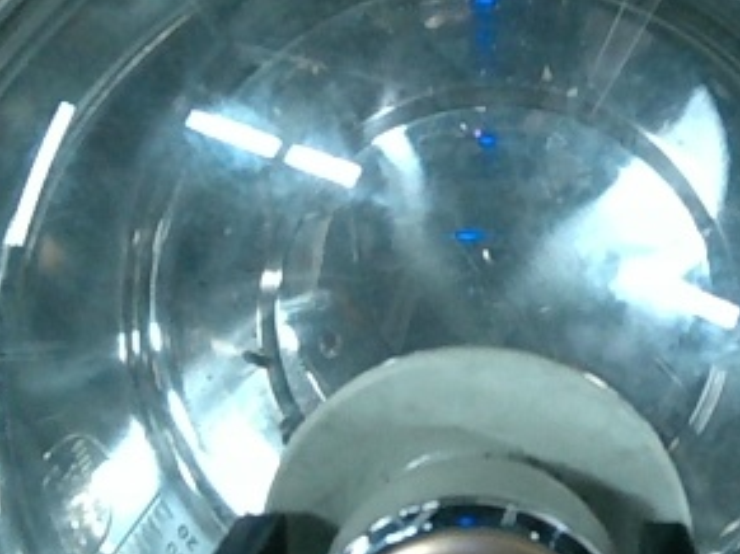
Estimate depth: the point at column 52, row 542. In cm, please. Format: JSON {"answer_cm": 22.1}
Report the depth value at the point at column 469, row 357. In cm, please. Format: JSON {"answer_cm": 15.0}
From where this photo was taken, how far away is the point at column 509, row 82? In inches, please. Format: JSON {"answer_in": 9.1}
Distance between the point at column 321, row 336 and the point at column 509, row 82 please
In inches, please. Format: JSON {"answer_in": 3.2}
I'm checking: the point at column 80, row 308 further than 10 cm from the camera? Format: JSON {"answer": true}
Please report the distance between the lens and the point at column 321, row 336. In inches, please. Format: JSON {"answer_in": 10.1}
